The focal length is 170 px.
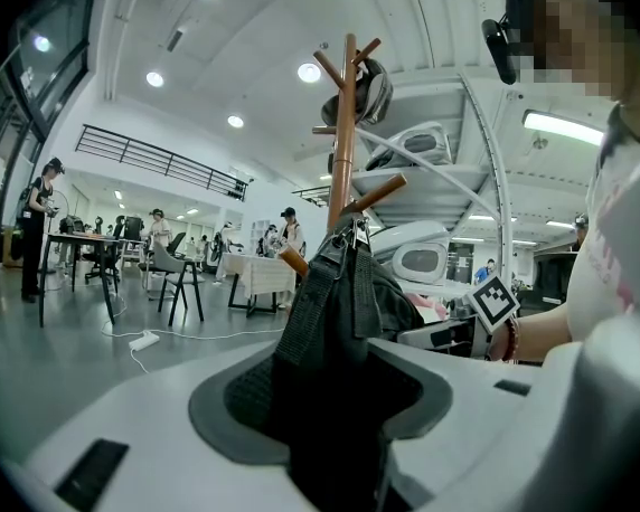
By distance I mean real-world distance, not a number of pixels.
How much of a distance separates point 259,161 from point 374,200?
6657 mm

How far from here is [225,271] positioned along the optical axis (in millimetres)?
1992

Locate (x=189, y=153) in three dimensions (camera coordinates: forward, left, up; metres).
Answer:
(3.736, 3.772, 2.995)

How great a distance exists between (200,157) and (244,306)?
498.7 cm

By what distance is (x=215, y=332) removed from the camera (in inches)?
54.35

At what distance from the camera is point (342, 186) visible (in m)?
0.251

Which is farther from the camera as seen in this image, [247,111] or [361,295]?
[247,111]

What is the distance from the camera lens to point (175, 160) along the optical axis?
11.403ft

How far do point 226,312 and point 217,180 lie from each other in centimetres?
492.5

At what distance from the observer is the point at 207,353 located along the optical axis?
1036mm

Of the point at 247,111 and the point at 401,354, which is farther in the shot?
the point at 247,111

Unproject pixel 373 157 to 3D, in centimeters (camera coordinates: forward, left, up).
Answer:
(66.8, -23.4, 43.8)

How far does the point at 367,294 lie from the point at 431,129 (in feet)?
2.401

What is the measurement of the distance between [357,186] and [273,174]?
604.1 cm

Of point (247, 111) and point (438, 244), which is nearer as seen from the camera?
point (438, 244)

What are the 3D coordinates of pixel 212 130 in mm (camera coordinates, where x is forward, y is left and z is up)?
(3947, 3297, 3883)

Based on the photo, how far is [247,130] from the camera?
4.153 meters

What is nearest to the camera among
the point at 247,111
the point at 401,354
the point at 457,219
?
the point at 401,354

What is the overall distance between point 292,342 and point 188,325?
74.78 inches

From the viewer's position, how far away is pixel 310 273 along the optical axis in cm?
10.2

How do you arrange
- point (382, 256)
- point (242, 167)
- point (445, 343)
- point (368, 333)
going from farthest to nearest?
point (242, 167) > point (382, 256) > point (445, 343) > point (368, 333)

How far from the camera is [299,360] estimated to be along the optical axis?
0.088 m

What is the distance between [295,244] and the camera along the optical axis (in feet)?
7.918
